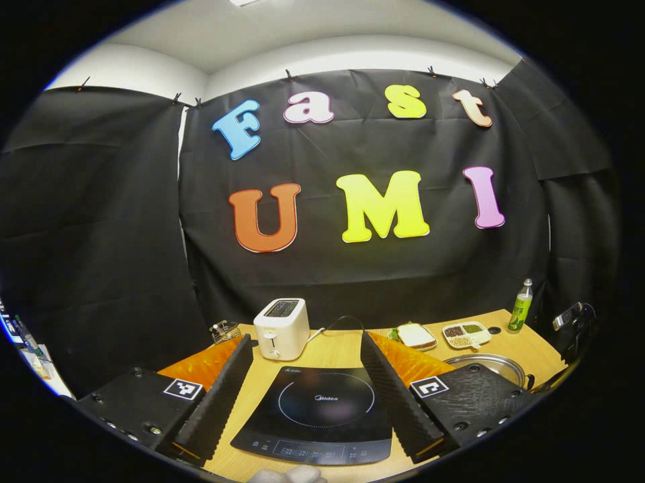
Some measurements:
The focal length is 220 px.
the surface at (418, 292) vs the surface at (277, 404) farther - The surface at (418, 292)
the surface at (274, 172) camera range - 82 cm
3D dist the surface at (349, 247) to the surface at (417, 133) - 63 cm
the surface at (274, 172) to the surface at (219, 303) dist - 70 cm
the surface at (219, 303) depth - 85 cm
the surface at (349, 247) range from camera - 81 cm
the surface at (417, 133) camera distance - 75 cm
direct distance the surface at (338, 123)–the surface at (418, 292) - 85 cm
